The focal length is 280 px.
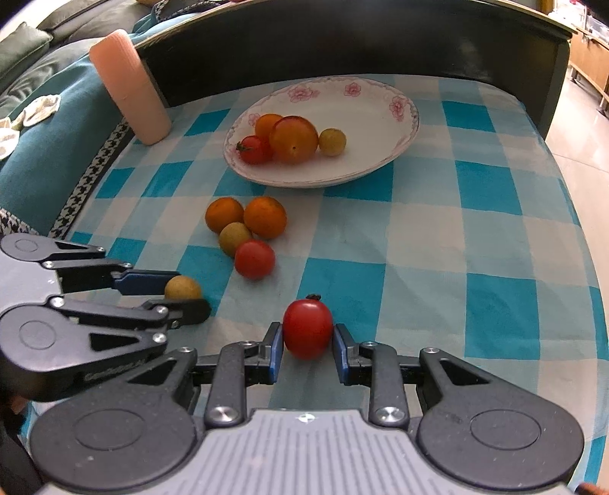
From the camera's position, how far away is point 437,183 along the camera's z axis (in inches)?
8.29

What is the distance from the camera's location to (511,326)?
0.143 meters

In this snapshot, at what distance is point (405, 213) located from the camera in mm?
204

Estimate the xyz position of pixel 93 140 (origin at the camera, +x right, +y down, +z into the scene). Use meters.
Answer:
(-0.315, -0.188, 0.307)

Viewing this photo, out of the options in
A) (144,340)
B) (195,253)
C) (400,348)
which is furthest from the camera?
(195,253)

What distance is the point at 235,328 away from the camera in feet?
0.623

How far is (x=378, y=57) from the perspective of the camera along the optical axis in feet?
0.922

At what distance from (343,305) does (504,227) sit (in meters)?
0.139

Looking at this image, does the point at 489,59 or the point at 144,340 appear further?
the point at 489,59

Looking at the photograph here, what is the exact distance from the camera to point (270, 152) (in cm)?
24.3

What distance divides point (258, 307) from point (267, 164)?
13.3cm

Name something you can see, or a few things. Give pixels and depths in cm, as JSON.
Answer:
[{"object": "red tomato", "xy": [307, 329], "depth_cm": 13.6}, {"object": "pink cylinder", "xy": [129, 88], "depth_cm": 26.8}]

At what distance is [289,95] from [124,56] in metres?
0.230

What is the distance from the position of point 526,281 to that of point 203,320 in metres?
0.230

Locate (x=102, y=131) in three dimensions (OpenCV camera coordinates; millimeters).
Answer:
(-311, -207, 319)

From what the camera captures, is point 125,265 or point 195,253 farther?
point 195,253

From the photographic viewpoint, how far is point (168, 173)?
0.998 ft

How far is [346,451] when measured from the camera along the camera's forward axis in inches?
1.84
